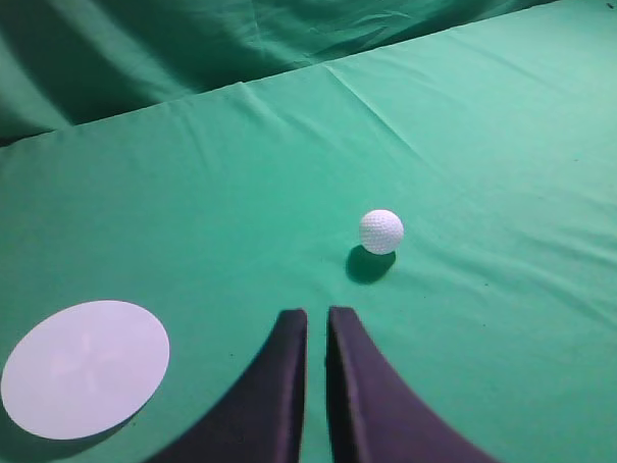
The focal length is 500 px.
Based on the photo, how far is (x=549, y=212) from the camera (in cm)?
47.6

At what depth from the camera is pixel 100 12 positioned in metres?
0.64

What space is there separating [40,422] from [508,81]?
0.64m

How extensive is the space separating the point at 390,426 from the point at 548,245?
1.389 feet

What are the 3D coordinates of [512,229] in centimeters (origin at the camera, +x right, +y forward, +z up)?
(18.7, 46.3, 0.2)

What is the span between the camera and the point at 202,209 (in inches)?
20.78

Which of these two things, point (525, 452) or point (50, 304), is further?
point (50, 304)

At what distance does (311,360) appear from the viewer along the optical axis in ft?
1.25

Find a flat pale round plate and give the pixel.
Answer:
[86, 366]

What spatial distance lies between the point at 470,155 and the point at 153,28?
45.2cm

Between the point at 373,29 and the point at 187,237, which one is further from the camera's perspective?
the point at 373,29

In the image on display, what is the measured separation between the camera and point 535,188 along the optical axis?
504 mm

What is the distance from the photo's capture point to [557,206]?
0.48 m

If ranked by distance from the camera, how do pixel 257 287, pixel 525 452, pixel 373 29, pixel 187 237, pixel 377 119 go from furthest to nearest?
1. pixel 373 29
2. pixel 377 119
3. pixel 187 237
4. pixel 257 287
5. pixel 525 452

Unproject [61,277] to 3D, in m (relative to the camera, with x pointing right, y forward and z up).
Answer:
(-0.229, 0.472, -0.043)

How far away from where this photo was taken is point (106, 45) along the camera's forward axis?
2.185 feet

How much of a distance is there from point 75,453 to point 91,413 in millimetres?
26

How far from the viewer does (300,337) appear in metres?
0.10
